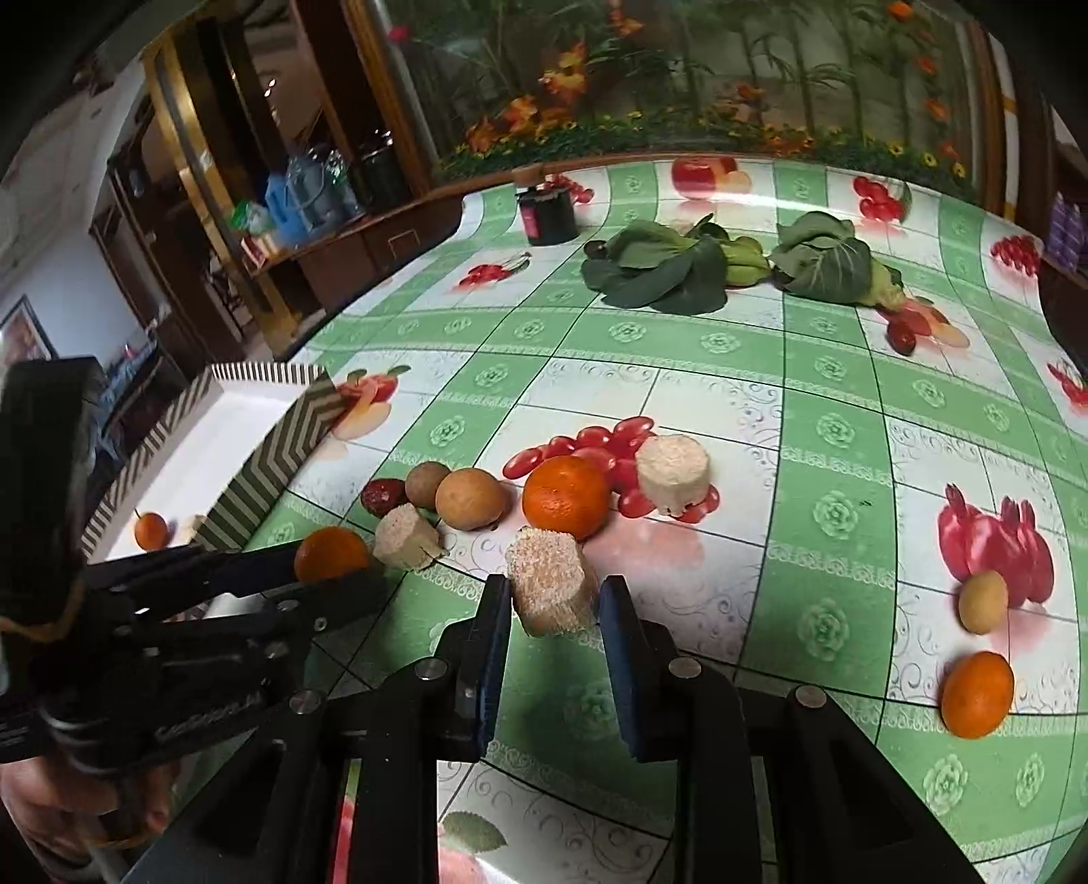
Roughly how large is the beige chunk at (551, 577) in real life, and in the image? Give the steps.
Real span ≈ 3.3 cm
Opposite edges: (539, 529), (566, 634)
Span in the image = √((566 − 539)² + (634 − 529)²) = 108 px
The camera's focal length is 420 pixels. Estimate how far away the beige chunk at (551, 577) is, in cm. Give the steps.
Depth = focal length × real span ÷ span in the image = 420 × 3.3 ÷ 108 = 12.8 cm
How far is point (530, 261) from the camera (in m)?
0.38
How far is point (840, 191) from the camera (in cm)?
27.6
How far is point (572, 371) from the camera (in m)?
0.24
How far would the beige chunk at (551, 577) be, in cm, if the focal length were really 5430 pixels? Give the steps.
Depth = focal length × real span ÷ span in the image = 5430 × 3.3 ÷ 108 = 165.9 cm
